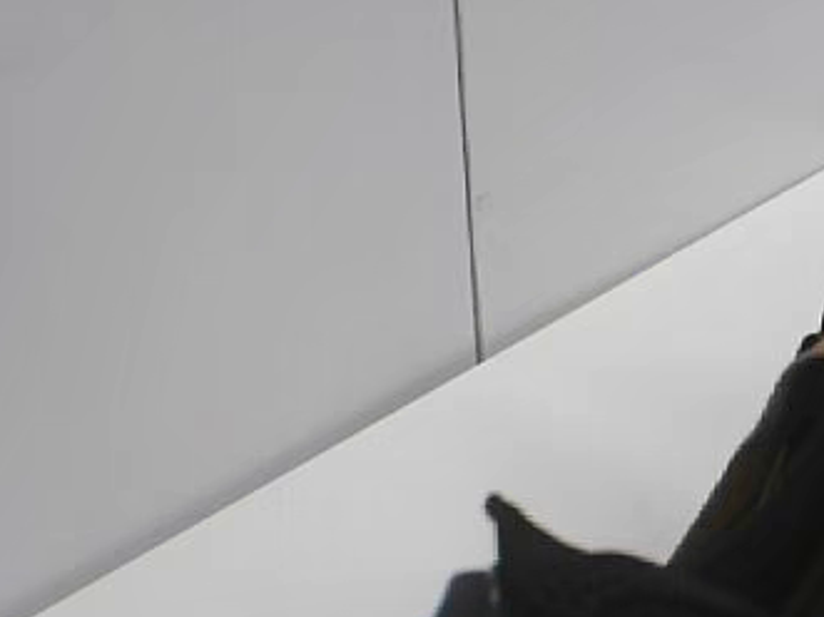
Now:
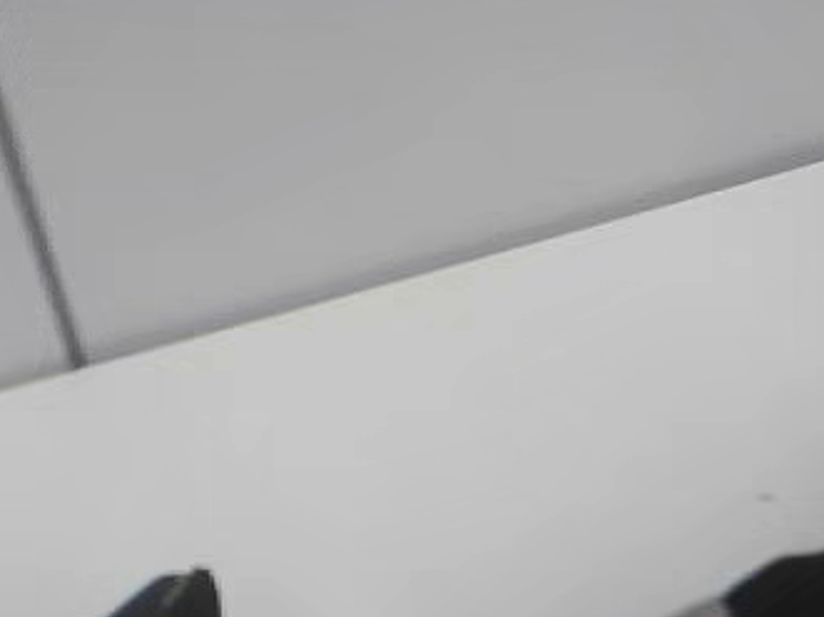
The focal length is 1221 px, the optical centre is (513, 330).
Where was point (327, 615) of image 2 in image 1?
out of view
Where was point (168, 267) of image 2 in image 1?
out of view
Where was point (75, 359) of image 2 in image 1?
out of view
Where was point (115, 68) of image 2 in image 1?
out of view
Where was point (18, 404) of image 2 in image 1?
out of view
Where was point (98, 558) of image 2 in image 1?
out of view
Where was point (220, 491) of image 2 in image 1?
out of view
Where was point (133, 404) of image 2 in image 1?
out of view
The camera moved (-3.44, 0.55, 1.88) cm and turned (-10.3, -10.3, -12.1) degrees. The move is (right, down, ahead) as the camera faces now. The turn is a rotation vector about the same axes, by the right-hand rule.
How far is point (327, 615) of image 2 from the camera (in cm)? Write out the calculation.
Match in image 1: out of view, so can't triangulate
Depth ~ 41.4 cm
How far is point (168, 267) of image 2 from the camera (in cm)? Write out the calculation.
Match in image 1: out of view, so can't triangulate
Depth ~ 50.2 cm
